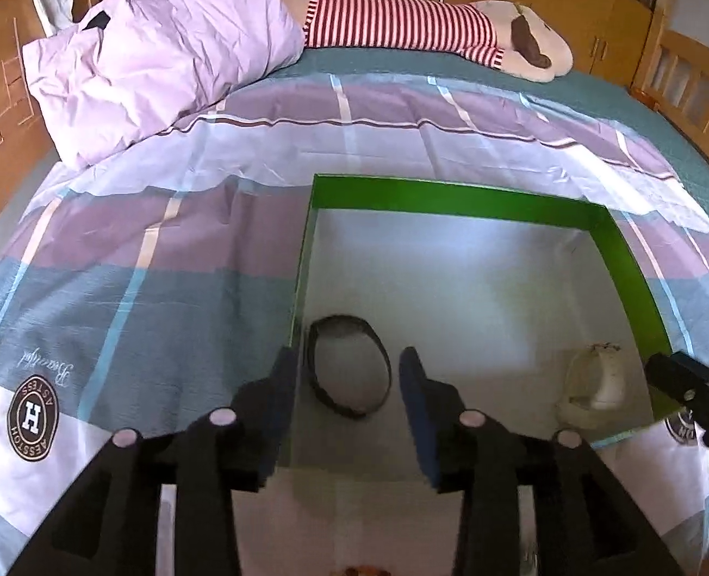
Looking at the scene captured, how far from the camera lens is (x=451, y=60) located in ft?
2.223

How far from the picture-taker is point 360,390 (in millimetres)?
218

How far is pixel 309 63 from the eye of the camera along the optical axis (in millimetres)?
596

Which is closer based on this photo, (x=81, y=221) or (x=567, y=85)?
(x=81, y=221)

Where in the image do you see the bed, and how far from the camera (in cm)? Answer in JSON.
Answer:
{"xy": [128, 306], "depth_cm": 24.4}

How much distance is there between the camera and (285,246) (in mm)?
291

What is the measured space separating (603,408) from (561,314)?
11.4 cm

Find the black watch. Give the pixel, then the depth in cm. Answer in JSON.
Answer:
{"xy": [349, 372], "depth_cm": 22.6}

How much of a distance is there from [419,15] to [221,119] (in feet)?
2.036

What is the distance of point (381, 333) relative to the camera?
24.5 cm

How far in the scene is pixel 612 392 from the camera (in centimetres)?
16.1

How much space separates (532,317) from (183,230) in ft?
1.083

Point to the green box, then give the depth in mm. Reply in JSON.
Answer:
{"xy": [460, 200], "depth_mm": 251}

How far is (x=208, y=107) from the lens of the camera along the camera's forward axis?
1.430 ft

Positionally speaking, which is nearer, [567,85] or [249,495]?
[249,495]

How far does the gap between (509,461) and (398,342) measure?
7.01 inches

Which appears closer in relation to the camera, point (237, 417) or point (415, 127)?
point (237, 417)

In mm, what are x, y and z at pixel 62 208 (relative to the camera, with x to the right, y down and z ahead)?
(-382, -98, 303)

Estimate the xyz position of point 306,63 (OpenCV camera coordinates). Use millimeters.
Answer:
(-101, -480, 595)

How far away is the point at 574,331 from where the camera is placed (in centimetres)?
24.9
